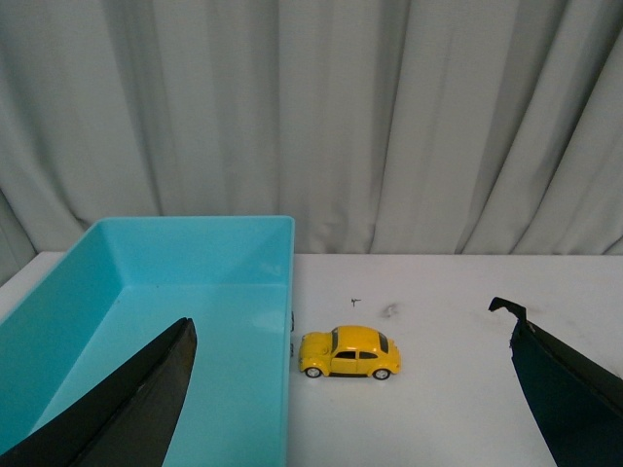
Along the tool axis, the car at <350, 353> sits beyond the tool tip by 19.7 cm.
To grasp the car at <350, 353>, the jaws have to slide right.
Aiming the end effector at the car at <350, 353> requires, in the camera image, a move down.
